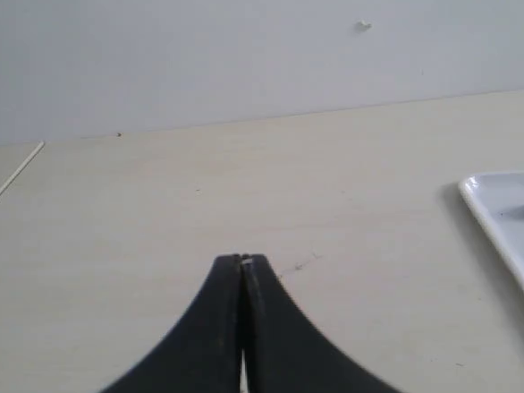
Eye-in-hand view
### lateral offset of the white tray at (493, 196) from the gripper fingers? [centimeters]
25.1 right

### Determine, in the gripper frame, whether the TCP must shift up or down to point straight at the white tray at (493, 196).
down

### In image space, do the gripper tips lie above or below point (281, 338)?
Above

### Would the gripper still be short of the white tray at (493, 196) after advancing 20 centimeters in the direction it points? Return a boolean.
True

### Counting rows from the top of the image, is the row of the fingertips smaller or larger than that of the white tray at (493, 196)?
Larger

